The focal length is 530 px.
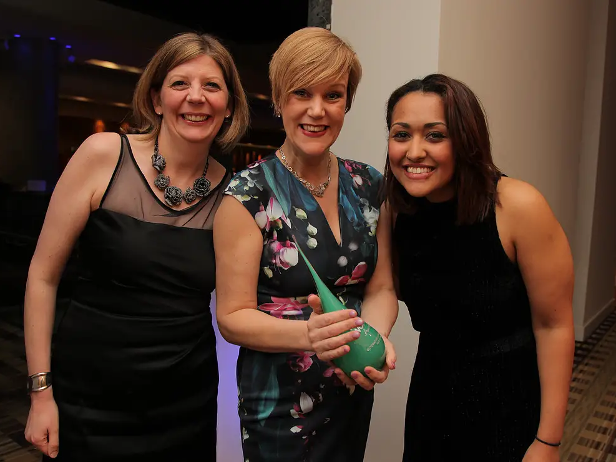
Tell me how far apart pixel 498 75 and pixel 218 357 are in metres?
1.87

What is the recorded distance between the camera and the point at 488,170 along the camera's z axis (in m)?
1.22

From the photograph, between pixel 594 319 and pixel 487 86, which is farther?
pixel 594 319

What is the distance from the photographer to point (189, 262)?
1320 millimetres

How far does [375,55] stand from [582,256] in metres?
3.69

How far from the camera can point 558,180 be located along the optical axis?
409cm

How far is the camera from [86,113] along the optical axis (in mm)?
1946

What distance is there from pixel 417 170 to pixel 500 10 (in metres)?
1.75

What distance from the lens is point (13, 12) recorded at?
1.87 m

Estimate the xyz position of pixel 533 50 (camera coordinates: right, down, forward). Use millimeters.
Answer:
(1336, -1068, 3122)

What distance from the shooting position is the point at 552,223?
1.23 m

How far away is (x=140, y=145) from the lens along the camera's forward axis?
141cm

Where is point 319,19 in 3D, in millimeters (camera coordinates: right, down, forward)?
(48, -906, 2263)

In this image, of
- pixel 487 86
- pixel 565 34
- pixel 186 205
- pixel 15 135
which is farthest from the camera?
pixel 565 34

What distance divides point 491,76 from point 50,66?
1.91 metres

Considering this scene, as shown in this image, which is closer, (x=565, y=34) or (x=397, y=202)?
(x=397, y=202)

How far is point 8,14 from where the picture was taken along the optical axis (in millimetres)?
1871

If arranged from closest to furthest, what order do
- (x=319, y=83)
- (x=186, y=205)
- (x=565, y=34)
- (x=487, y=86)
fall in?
(x=319, y=83) < (x=186, y=205) < (x=487, y=86) < (x=565, y=34)

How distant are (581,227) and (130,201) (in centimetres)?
467

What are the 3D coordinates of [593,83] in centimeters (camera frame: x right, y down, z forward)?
(260, -134, 480)

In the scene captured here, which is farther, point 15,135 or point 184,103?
point 15,135

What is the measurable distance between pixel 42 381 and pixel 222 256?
0.62 metres

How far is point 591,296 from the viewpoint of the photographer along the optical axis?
16.7 feet
